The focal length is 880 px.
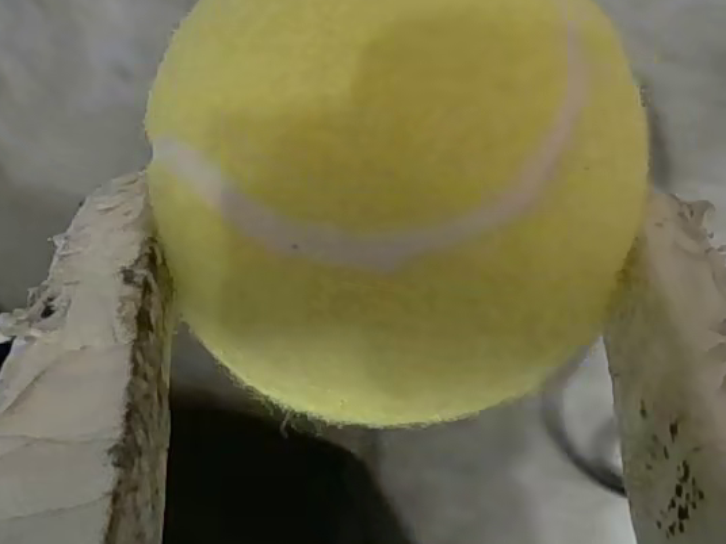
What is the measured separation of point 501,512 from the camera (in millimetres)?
687

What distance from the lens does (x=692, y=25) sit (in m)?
0.46

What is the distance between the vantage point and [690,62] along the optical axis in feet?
1.55

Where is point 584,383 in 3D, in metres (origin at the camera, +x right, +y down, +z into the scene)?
(0.150, 0.076, 0.609)

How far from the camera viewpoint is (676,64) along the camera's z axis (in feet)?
1.55

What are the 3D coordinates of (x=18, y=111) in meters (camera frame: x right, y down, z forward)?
(-0.200, -0.093, 0.490)

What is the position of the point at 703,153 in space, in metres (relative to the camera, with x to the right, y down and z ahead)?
(0.191, -0.067, 0.502)

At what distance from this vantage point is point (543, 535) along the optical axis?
704 millimetres

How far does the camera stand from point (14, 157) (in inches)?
19.98

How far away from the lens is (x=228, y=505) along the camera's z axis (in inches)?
19.10

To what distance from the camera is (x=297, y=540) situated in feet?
1.57

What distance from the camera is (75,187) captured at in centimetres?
51.8
